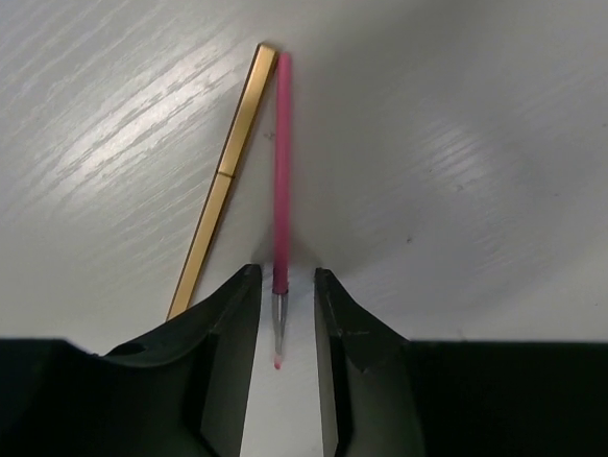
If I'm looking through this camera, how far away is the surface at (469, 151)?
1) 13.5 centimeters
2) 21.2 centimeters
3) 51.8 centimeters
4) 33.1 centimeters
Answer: 1)
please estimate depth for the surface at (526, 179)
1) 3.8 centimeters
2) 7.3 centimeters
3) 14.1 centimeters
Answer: 3)
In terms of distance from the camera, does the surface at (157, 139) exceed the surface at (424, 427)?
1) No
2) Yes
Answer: 2)
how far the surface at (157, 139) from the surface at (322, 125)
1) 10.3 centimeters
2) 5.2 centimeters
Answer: 2)
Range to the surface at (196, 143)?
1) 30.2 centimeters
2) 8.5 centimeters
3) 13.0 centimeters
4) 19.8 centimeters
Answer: 3)
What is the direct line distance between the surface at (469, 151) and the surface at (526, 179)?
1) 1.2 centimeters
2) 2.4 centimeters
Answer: 2)
